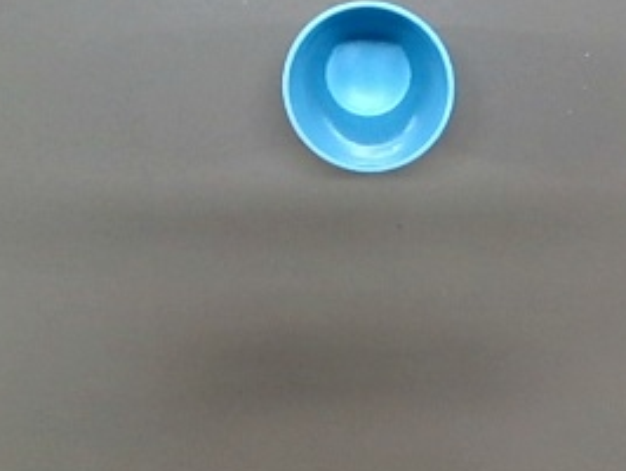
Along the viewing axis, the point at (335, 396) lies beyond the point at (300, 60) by 7 cm.
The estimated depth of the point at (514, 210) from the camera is 53 cm.
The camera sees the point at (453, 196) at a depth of 54 cm.
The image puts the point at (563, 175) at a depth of 53 cm.
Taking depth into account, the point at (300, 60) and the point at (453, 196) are 12 cm apart.
